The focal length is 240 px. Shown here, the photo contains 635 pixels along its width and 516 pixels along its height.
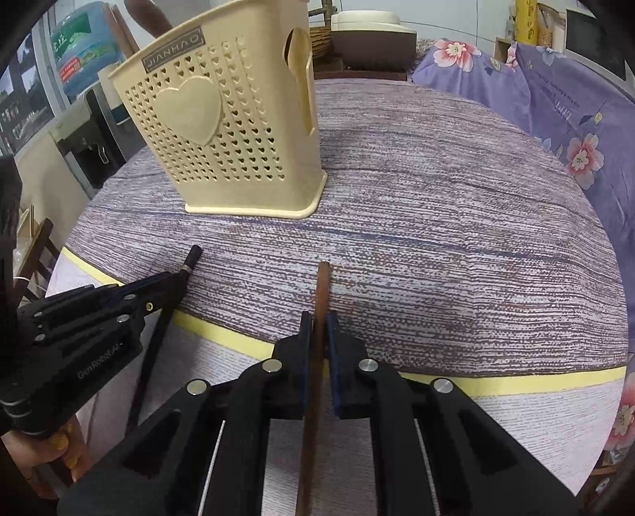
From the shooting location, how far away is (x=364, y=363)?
2.95 inches

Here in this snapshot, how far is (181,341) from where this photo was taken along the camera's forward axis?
13.5 centimetres

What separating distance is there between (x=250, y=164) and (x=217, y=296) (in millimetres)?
92

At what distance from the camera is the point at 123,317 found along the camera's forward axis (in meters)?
0.083

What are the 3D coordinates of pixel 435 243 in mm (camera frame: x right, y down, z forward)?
(81, -9, 154)

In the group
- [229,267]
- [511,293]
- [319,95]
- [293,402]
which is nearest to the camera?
[293,402]

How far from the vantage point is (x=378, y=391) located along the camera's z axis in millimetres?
61

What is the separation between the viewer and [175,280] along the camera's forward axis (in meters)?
0.147

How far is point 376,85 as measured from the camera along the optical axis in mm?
381

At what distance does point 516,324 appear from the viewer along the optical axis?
0.353 feet

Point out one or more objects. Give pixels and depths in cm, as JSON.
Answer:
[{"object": "black chopstick", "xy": [193, 258], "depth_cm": 17.1}, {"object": "brown chopstick", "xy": [322, 286], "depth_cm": 14.1}]

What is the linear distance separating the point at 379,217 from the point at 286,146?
3.30 inches

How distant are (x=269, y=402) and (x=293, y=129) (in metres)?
0.137

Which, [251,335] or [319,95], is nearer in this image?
[251,335]

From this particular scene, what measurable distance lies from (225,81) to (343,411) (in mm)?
158

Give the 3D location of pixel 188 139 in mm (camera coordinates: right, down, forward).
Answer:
(-90, -81, 139)

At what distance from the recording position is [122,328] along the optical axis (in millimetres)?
78
